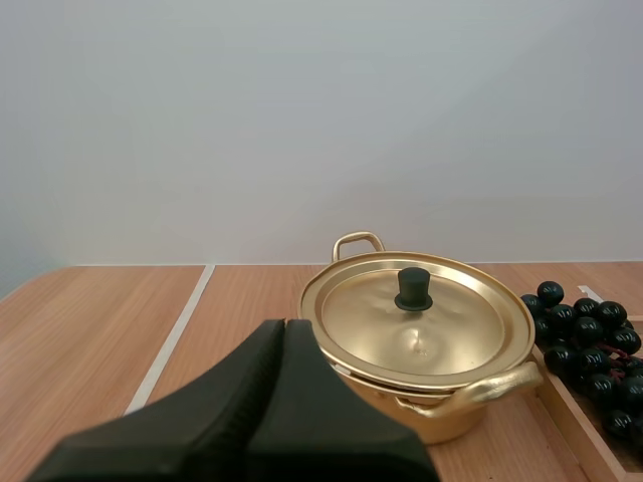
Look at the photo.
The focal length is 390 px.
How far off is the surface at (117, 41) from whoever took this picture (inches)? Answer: About 15.5 in.
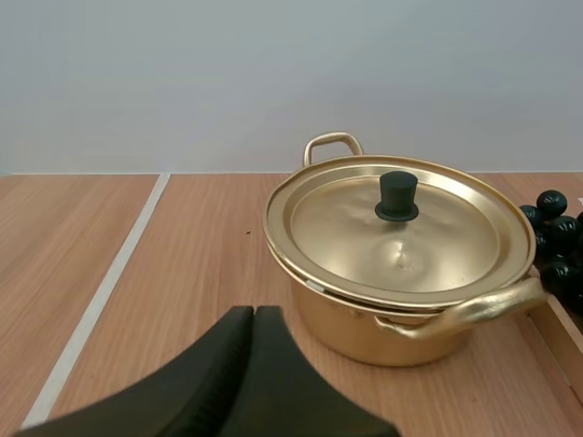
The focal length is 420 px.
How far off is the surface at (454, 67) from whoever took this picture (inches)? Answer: About 16.2 in.
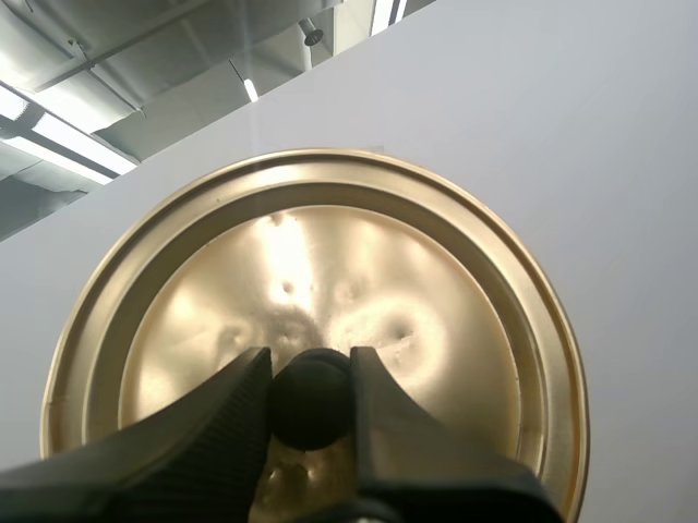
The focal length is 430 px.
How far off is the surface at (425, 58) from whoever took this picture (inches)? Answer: About 13.2 in.
